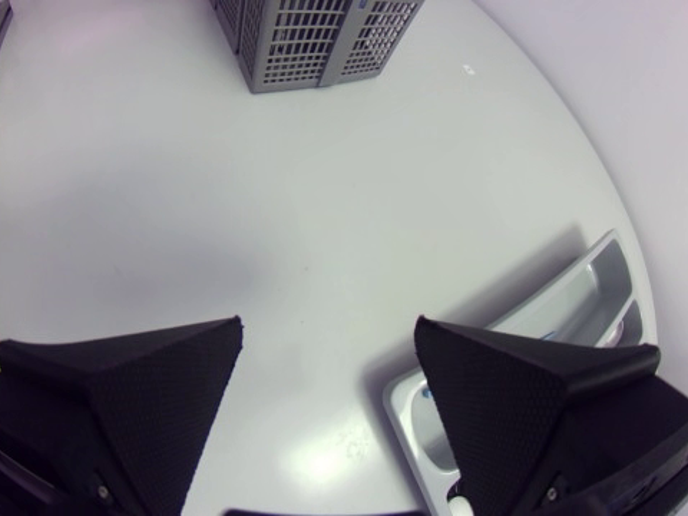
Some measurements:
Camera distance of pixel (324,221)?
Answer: 9.6 in
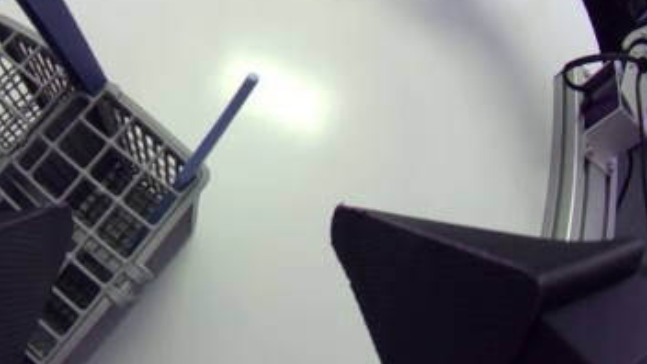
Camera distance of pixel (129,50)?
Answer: 11.6 in
